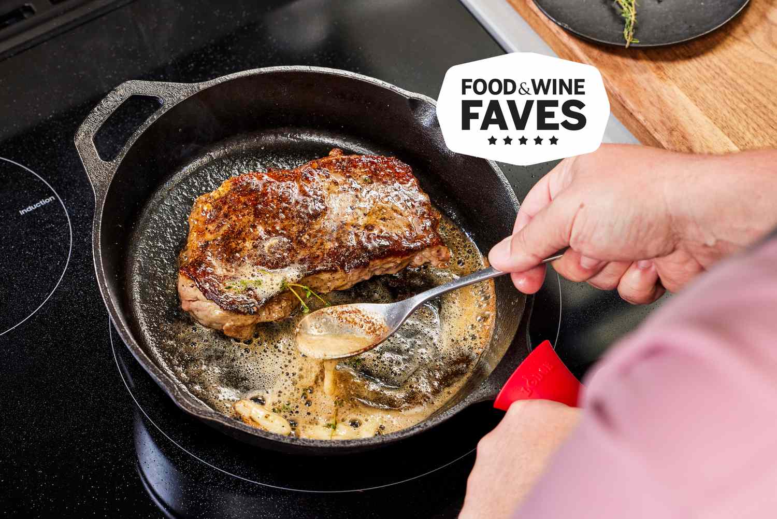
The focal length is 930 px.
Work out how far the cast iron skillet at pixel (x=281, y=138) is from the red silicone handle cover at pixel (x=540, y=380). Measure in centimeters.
~27.6 cm
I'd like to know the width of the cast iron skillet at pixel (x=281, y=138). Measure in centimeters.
I'd say 29.9 cm.
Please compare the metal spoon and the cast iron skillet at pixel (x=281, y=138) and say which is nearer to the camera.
The metal spoon, it seems.
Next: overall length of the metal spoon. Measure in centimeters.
Maybe 18.3 cm.
